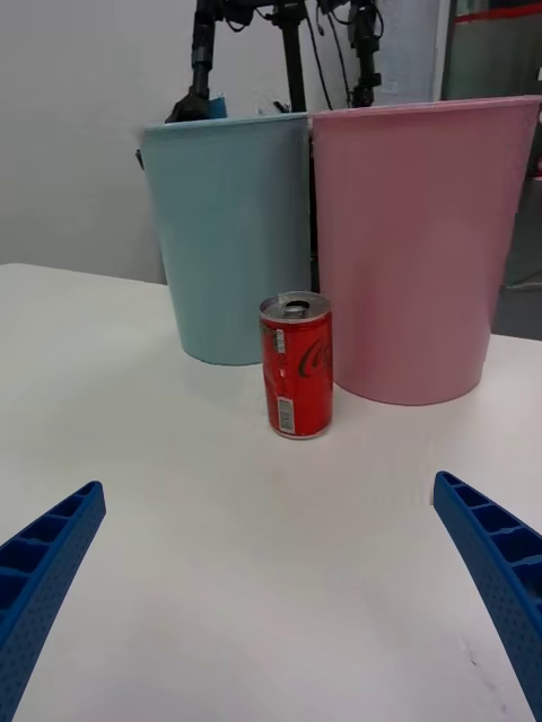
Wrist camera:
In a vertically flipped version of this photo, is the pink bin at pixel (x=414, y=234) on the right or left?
Right.
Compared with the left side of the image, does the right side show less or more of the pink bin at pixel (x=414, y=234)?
More.
